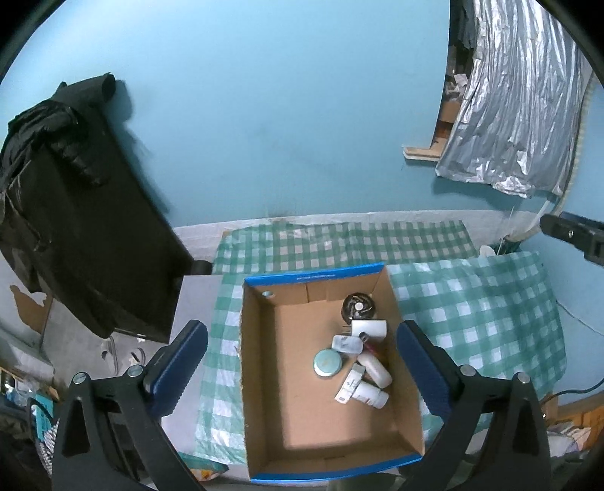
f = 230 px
Please give distance of the green checked cloth at <472, 314> from the round teal-lidded jar at <327, 363>. 33.5 cm
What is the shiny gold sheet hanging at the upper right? The shiny sheet is silver, not gold.
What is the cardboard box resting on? The cardboard box is on a green and white checked cloth.
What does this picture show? A robot's or gripper's dark arms reach toward an open cardboard box holding small containers, on a checked cloth in a room with light blue walls.
Would the round teal-lidded jar at <327, 363> be farther from the viewpoint than the green checked cloth at <472, 314>? no
